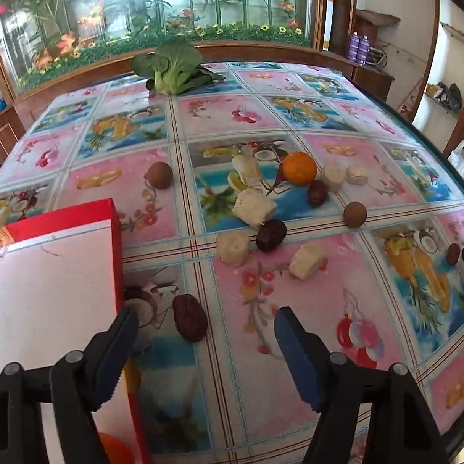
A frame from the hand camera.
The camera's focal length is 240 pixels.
* **front-most of the leafy green vegetable at pixel (176, 71), the dark wrinkled fruit at pixel (189, 314):** the dark wrinkled fruit
* **longest side of the dark wrinkled fruit at pixel (189, 314):** 29 millimeters
* **required jaw opening for the dark wrinkled fruit at pixel (189, 314):** 18 millimeters
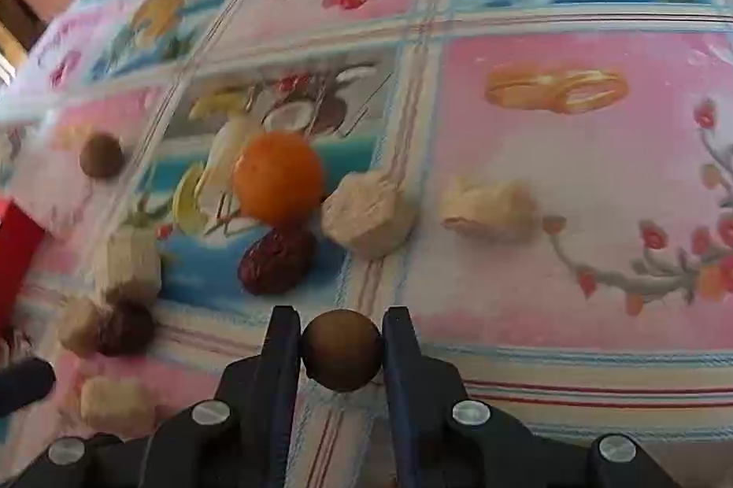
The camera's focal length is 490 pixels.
* **front-most of the orange at pixel (277, 176), the small round brown fruit at pixel (338, 343):** the small round brown fruit
* **required jaw opening for the orange at pixel (277, 176):** 32 millimeters
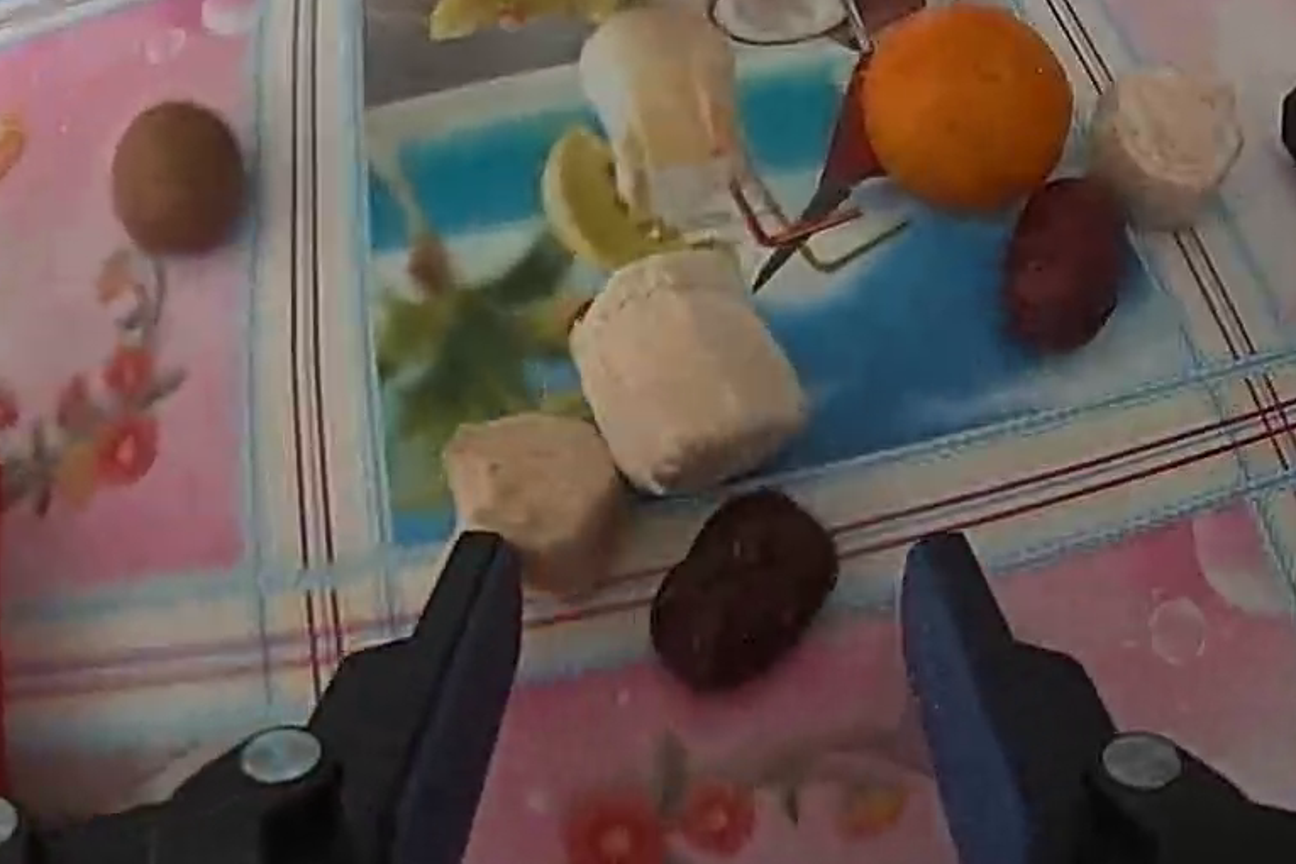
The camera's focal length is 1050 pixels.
* **front-most of the dark wrinkled date at pixel (759, 566), the brown round fruit at pixel (175, 161):** the dark wrinkled date
* **required jaw opening for the dark wrinkled date at pixel (759, 566):** 17 millimeters
